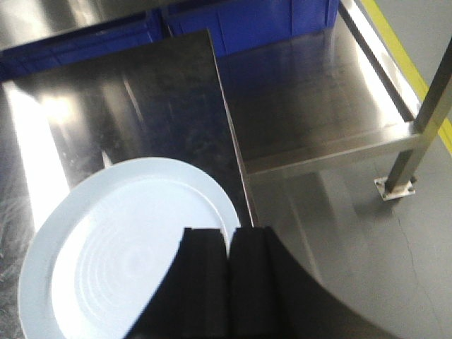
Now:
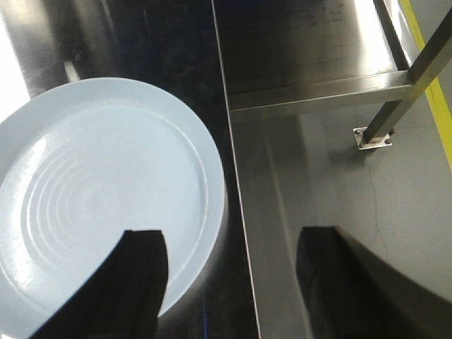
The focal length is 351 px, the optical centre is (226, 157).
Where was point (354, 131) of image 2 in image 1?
[376, 182]
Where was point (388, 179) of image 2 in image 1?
[419, 227]
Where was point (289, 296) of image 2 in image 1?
out of view
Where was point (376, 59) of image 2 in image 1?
[383, 114]
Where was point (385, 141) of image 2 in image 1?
[409, 189]
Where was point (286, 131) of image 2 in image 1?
[308, 188]
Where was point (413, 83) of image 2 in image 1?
[421, 132]
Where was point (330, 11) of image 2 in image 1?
[333, 76]
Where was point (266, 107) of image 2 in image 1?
[283, 168]
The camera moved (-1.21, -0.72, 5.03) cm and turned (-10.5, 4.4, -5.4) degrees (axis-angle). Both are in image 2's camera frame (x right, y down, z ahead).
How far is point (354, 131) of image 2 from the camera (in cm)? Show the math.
In image 1: (376, 182)
Lens distortion: small
With the camera's turn undone = (376, 182) rotated by (10.5, -4.4, 5.4) degrees = (345, 130)
Parallax in x = 345 - 354 = -9 px, too small to triangulate
Depth by eye: about 107.6 cm
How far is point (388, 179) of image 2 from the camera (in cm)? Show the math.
In image 1: (419, 227)
Lens distortion: small
With the camera's turn undone = (419, 227) rotated by (10.5, -4.4, 5.4) degrees = (377, 176)
Parallax in x = 377 - 388 = -11 px
Pixels from centre = 377 - 226 = 151 px
Depth = (focal length * move right - pixels from centre * move ahead) / parallax = (351 * (-1.21) - 151 * 5.03) / (-11) = (-424.71 - 759.53) / (-11) = -1184.24 / (-11) = 107.7 cm
